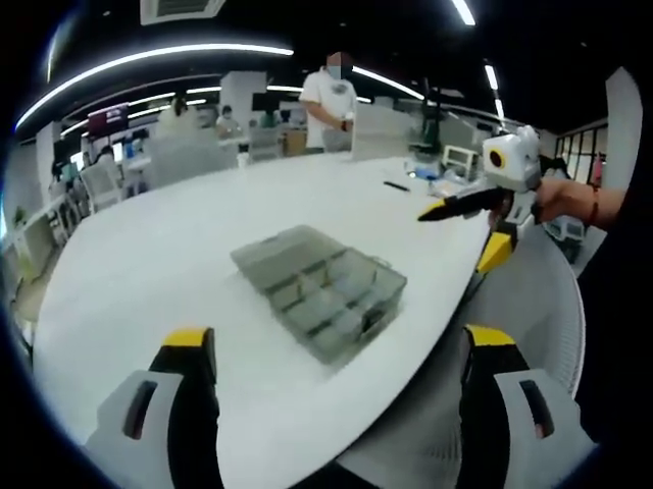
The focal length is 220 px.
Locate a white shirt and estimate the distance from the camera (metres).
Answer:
(332, 97), 1.402 metres

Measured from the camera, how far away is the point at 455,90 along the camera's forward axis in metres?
3.716

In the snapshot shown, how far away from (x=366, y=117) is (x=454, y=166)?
1.979ft

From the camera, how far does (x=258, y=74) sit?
387.4cm

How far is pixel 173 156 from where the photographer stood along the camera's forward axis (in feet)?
2.843

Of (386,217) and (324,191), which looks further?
(324,191)

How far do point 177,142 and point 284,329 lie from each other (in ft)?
3.895

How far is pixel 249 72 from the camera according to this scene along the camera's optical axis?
376.4 centimetres

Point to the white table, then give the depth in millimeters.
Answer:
[153,255], 363 millimeters

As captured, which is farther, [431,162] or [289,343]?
[431,162]

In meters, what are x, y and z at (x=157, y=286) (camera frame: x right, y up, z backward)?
(-0.326, -0.091, -0.289)

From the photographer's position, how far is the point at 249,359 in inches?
8.54

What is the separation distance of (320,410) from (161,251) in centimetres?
46.2

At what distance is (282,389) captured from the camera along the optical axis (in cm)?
18.9

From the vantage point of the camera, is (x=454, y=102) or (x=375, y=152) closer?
(x=375, y=152)

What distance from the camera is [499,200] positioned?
230mm

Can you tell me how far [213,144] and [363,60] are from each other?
4.329 metres

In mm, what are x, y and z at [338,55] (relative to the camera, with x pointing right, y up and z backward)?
(17, 1438, -1271)

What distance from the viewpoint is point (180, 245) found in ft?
1.336
